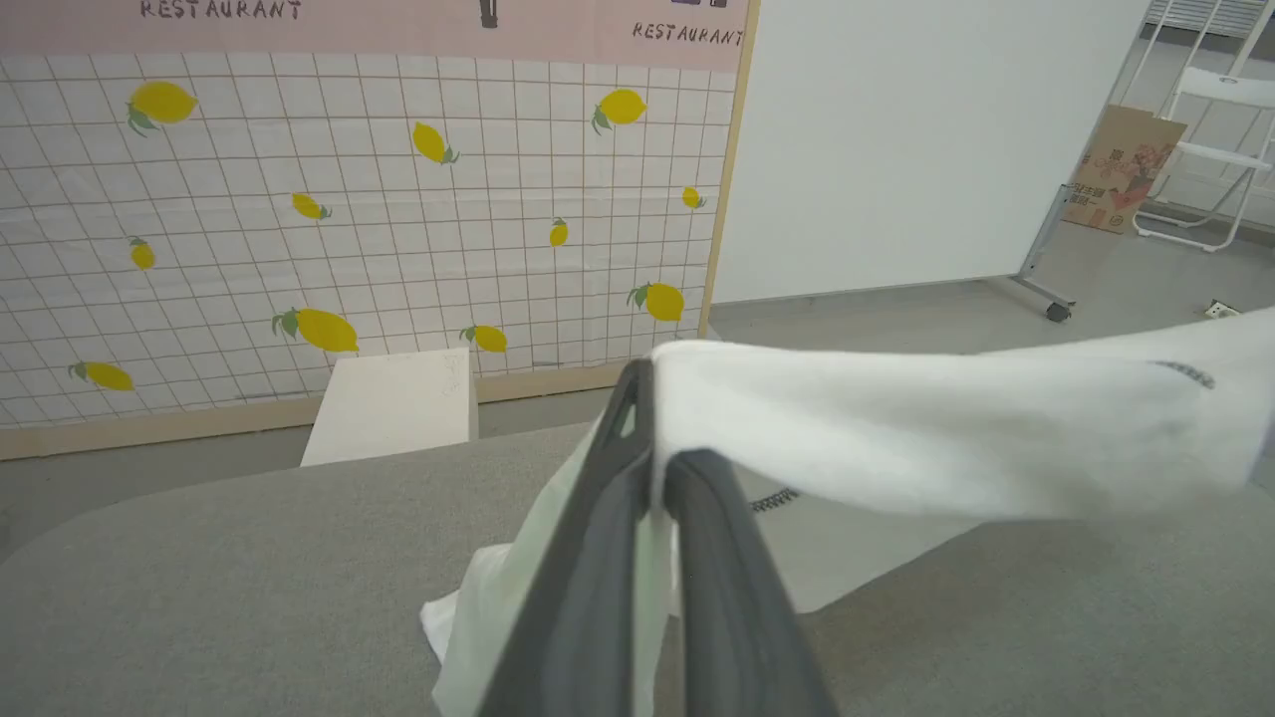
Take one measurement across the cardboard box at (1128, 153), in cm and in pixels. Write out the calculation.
Actual size ≈ 49.3 cm
Opposite edges: (1094, 226), (1148, 112)
Size in pixels = √((1148 - 1094)² + (226 - 112)²) = 126 px
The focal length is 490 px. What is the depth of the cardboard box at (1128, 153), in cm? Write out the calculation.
Depth = focal length · actual size / size in pixels = 490 · 49.3 / 126 = 191.7 cm
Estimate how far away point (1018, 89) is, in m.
1.14
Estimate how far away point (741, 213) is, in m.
1.11
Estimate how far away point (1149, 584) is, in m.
0.34
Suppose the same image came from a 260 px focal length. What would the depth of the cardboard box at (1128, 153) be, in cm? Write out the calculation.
Depth = focal length · actual size / size in pixels = 260 · 49.3 / 126 = 101.7 cm
